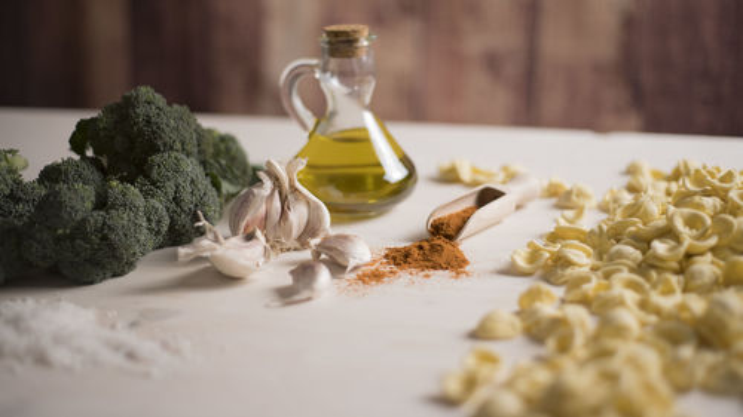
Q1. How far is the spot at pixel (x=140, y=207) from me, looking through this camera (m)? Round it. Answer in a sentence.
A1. The range from the camera to the spot at pixel (x=140, y=207) is 0.70 meters.

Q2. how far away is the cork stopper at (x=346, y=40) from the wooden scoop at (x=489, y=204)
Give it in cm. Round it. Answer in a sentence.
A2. The direct distance between the wooden scoop at (x=489, y=204) and the cork stopper at (x=346, y=40) works out to 14 centimeters.

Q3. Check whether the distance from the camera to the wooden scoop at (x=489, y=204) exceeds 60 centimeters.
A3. yes

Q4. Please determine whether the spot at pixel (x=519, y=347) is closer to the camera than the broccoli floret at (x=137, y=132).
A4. yes

